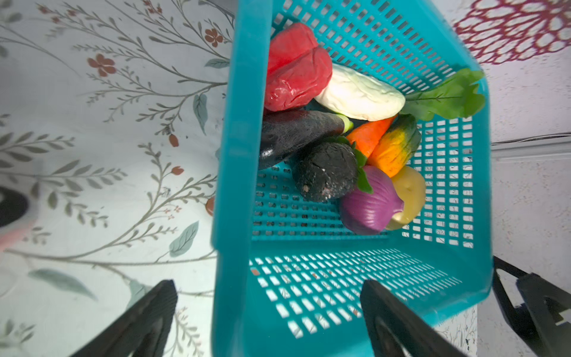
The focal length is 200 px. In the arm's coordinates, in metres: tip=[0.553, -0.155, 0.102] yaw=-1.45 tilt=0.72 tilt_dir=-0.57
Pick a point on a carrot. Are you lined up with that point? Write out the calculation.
Carrot: pixel (365, 135)
Spot straight below the gripper: (212, 244)
Gap right in the picture: about 0.170 m
Gap up in the picture: about 0.106 m
Picture right, in the arm's axes = (cos(yaw), sin(yaw)) = (cos(-1.45), sin(-1.45)) = (0.121, -0.993)
Picture up, in the arm's axes = (-sin(yaw), cos(yaw)) = (0.993, 0.121)
Move = gap right * picture right + gap up * picture up = 0.170 * (0.121, -0.993) + 0.106 * (0.993, 0.121) = (0.126, -0.156) m
Goal = tip + move = (0.553, -0.155) + (0.126, -0.156) = (0.679, -0.311) m
Length of the move = sqrt(0.126^2 + (-0.156)^2) = 0.201 m
Lined up (within 0.02 m)? 0.201 >= 0.02, so no
